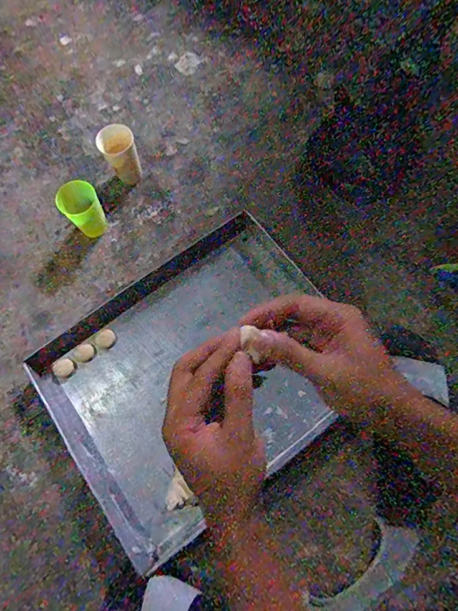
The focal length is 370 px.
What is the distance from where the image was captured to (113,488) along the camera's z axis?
2.094 feet

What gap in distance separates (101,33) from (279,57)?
75.6cm

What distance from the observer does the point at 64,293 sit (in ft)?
2.52

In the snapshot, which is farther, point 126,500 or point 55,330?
point 55,330

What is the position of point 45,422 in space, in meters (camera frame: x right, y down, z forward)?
(-0.332, 0.211, 0.676)

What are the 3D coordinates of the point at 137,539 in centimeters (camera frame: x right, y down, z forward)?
(-14.7, 37.7, 60.2)

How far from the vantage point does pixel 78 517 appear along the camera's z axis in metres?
0.61

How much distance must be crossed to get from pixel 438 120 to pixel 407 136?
0.135 ft

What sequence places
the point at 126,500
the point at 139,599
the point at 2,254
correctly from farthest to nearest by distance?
the point at 2,254
the point at 126,500
the point at 139,599

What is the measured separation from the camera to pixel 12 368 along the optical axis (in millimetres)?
718

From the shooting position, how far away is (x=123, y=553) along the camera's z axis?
1.908ft

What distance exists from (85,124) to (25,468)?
2.473 feet

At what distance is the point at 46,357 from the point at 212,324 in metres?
0.32

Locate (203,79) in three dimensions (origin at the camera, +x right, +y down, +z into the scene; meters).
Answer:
(-0.065, -0.563, 0.932)

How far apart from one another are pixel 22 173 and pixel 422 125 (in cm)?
84.6

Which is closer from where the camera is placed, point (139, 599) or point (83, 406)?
point (139, 599)

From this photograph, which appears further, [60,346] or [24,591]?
[60,346]

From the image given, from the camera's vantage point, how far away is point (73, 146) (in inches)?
34.59

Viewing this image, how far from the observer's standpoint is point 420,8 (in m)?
0.30

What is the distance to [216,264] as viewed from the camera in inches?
29.35

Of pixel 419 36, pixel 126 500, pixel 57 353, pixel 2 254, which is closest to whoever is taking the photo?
pixel 419 36

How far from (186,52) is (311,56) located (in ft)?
2.18

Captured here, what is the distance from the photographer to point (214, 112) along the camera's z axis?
89.2cm
